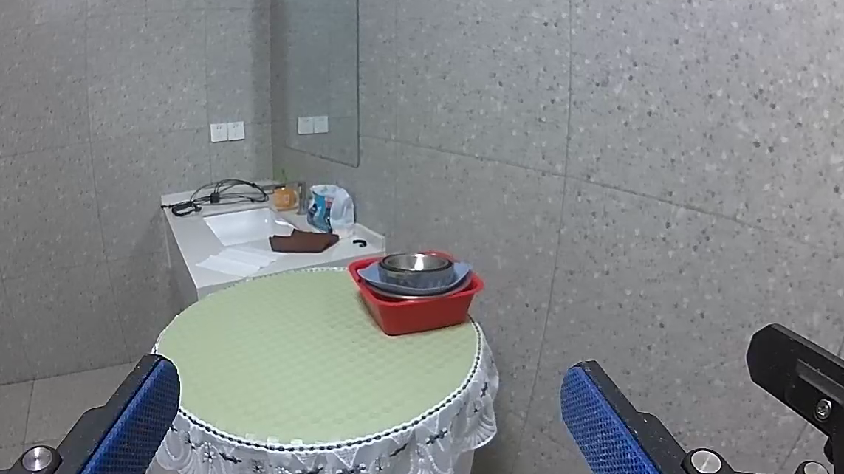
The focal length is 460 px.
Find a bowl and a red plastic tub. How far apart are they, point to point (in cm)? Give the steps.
Bowl: at (425, 272), depth ≈ 79.5 cm
Red plastic tub: at (396, 318), depth ≈ 77.6 cm
Offset in the image plane ≈ 9.4 cm
Depth offset = 79.5 − 77.6 = 1.9 cm
Distance = √(offset in the image plane² + depth offset²) = √(9.4² + 1.9²) = 9.6 cm
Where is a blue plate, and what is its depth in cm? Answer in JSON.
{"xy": [462, 272], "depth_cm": 84.6}
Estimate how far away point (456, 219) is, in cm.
113.5
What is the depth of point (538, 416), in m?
0.953
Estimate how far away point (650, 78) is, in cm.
61.4
